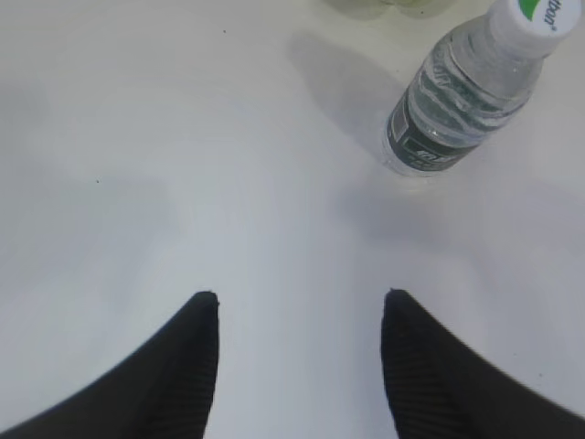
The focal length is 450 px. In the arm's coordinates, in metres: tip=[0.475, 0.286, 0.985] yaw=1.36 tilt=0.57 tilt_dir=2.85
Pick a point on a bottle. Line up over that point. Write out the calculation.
Bottle: at (478, 77)
Where the gripper would land: (281, 306)
Gap right in the picture ≈ 0.090 m
Gap up in the picture ≈ 0.111 m
Picture right, in the arm's axes = (cos(yaw), sin(yaw)) = (cos(1.36), sin(1.36)) = (0.209, 0.978)
Picture up, in the arm's axes = (-sin(yaw), cos(yaw)) = (-0.978, 0.209)
Move = gap right * picture right + gap up * picture up = 0.090 * (0.209, 0.978) + 0.111 * (-0.978, 0.209) = (-0.090, 0.111) m
Target = tip + move = (0.475, 0.286) + (-0.090, 0.111) = (0.385, 0.397) m
Distance to move = sqrt((-0.090)^2 + 0.111^2) = 0.143 m
Lined up to begin with (within 0.02 m)? 0.143 >= 0.02, so no
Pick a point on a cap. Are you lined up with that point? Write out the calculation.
Cap: at (531, 27)
Where the gripper would land: (281, 306)
Gap right in the picture ≈ 0.092 m
Gap up in the picture ≈ 0.113 m
Picture right, in the arm's axes = (cos(yaw), sin(yaw)) = (cos(1.36), sin(1.36)) = (0.209, 0.978)
Picture up, in the arm's axes = (-sin(yaw), cos(yaw)) = (-0.978, 0.209)
Move = gap right * picture right + gap up * picture up = 0.092 * (0.209, 0.978) + 0.113 * (-0.978, 0.209) = (-0.091, 0.114) m
Target = tip + move = (0.475, 0.286) + (-0.091, 0.114) = (0.384, 0.400) m
Distance to move = sqrt((-0.091)^2 + 0.114^2) = 0.146 m
Lined up (within 0.02 m)? 0.146 >= 0.02, so no
